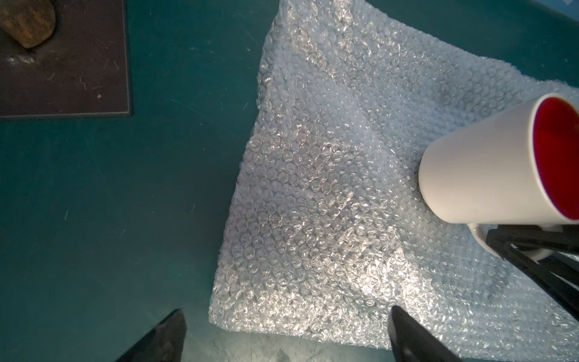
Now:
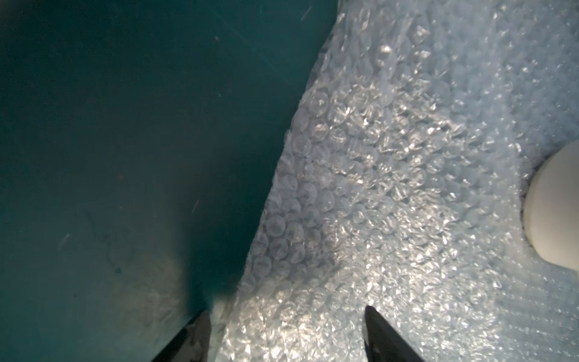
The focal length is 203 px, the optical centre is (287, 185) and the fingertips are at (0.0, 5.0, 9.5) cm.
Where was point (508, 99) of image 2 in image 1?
[375, 127]
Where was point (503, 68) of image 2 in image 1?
[365, 112]
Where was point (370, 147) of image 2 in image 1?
[290, 163]
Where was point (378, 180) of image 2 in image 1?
[299, 181]
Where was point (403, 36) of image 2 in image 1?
[291, 108]
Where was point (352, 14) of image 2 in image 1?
[263, 104]
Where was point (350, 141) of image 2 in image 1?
[277, 161]
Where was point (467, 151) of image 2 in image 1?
[347, 156]
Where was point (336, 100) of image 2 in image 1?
[264, 142]
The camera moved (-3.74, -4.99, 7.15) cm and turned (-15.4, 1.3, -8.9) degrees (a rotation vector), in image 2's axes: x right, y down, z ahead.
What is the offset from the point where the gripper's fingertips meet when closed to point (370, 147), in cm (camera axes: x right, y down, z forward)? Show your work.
In image 1: (290, 163)
Lens distortion: small
Without the rotation = (290, 163) rotated by (15.4, -1.3, 8.9) degrees = (293, 105)
Shift in x = 293 - 370 = -77 px
Pixels from centre = 293 - 287 = 6 px
Depth = (focal length × move right - pixels from centre × move ahead) / shift = (203 × (-3.74) - 6 × 7.15) / (-77) = (-759.22 - 42.9) / (-77) = -802.12 / (-77) = 10.4 cm
Right of the camera ≈ 4.3 cm
Down from the camera ≈ -1.8 cm
Offset = (right, down, depth) - fingertips = (4.3, -1.8, 10.4) - (0.0, 5.0, 9.5) = (4.3, -6.8, 0.9) cm
If I closed now, would that point be between the fingertips? no
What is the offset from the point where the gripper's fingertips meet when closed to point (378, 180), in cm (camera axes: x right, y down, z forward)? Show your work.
In image 1: (299, 181)
Lens distortion: small
Without the rotation = (299, 181) rotated by (15.4, -1.3, 8.9) degrees = (300, 127)
Shift in x = 300 - 378 = -78 px
Pixels from centre = 300 - 287 = 13 px
Depth = (focal length × move right - pixels from centre × move ahead) / shift = (203 × (-3.74) - 13 × 7.15) / (-78) = (-759.22 - 92.95) / (-78) = -852.17 / (-78) = 10.9 cm
Right of the camera = (x - centre x) × depth / focal length = (378 - 287) × 10.9 / 203 = 4.9 cm
Down from the camera = (y - centre y) × depth / focal length = (180 - 185) × 10.9 / 203 = -0.3 cm
Offset = (right, down, depth) - fingertips = (4.9, -0.3, 10.9) - (0.0, 5.0, 9.5) = (4.9, -5.3, 1.4) cm
If I closed now, would that point be between the fingertips? no
